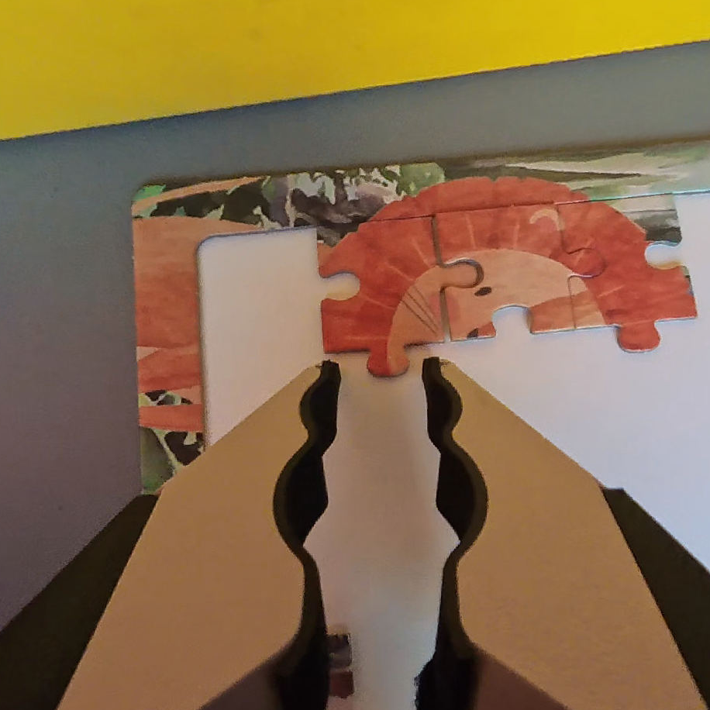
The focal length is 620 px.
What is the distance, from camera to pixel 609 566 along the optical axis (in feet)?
0.252

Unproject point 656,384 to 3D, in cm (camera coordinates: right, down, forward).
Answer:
(7.6, 0.8, 15.2)

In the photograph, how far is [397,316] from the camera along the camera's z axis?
0.160 meters

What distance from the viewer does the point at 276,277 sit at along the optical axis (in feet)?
0.544

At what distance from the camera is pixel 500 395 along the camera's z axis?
0.153m

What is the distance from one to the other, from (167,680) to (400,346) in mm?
105

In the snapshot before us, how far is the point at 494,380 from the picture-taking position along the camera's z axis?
0.507 ft

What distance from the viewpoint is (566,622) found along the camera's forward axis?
7.0 centimetres

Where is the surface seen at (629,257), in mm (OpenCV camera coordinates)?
(71, -24, 161)

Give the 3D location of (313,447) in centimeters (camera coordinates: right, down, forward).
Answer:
(-0.7, 1.6, 10.4)

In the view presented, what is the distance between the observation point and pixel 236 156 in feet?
0.575

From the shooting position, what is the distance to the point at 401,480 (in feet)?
0.489

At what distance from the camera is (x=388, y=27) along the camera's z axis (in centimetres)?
14.9
